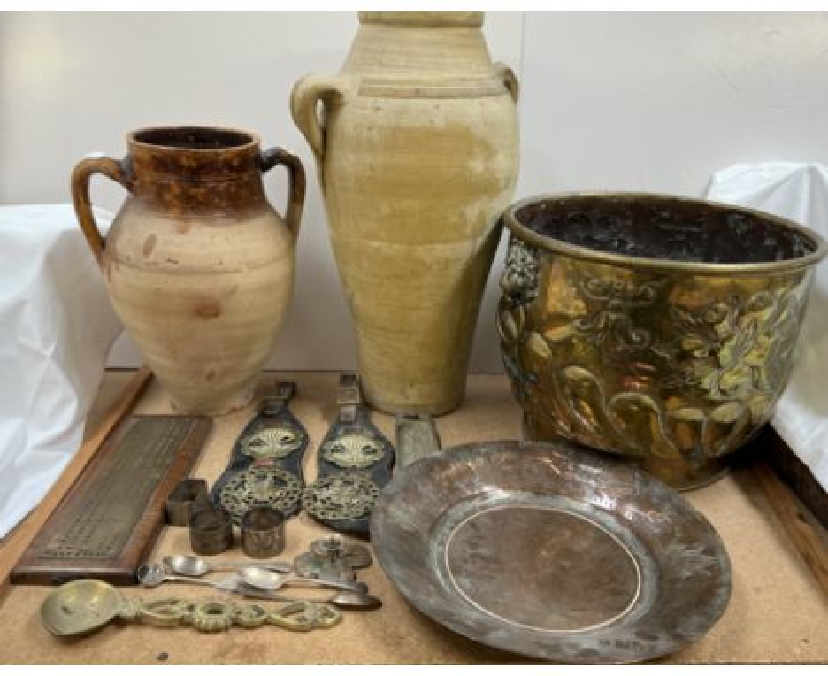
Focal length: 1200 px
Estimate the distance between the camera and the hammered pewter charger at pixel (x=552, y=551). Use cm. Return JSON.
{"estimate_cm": 101.2}
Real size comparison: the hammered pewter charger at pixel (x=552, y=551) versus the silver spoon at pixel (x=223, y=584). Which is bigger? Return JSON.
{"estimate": "hammered pewter charger"}
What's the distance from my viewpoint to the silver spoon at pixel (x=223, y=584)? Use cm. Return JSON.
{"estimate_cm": 97.6}
